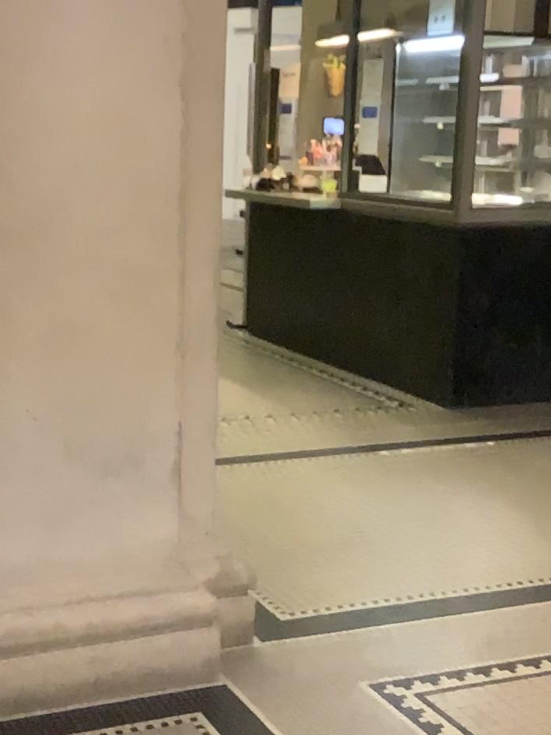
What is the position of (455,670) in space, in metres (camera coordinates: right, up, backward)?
(0.46, -0.79, -3.29)

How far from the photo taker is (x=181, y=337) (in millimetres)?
3234

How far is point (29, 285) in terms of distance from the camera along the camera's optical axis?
288 centimetres

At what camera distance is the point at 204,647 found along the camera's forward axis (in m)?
3.18

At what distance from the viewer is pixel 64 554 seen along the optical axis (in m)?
3.03

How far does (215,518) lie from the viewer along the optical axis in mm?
3708

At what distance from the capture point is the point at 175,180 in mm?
3091

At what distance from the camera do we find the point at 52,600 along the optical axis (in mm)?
3013

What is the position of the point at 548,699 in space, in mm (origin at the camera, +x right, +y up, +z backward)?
(669, -818, -3144)

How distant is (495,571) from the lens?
13.3 ft

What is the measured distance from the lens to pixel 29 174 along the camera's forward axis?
2830 millimetres
